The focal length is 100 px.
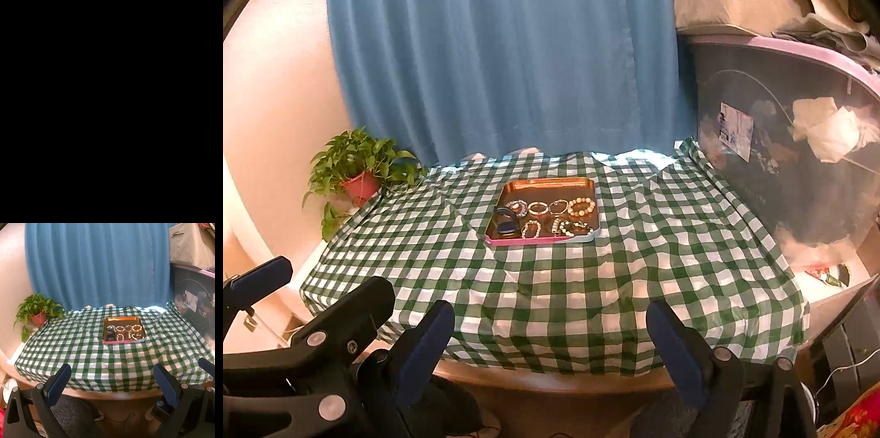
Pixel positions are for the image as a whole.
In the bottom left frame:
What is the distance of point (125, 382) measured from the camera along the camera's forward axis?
15.44 inches

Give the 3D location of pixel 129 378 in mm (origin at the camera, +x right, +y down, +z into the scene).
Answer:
(87, 198, 377)

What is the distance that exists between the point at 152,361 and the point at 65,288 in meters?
0.862

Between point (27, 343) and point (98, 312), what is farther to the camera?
point (98, 312)

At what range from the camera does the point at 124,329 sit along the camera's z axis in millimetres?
641

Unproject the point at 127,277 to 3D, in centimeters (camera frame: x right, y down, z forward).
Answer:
(15.2, -41.4, 70.2)

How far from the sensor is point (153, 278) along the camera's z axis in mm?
668

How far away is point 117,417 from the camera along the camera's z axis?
0.582 meters

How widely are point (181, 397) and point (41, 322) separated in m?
0.929

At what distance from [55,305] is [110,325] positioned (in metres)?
0.495

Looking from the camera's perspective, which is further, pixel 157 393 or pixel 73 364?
pixel 157 393

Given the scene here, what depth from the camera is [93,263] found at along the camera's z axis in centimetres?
66.3

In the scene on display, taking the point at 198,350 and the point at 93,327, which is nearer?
the point at 198,350

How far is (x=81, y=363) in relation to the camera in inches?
18.19

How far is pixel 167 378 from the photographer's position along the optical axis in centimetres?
9.1

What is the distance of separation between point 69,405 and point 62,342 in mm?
387

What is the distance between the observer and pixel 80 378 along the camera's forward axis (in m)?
0.398
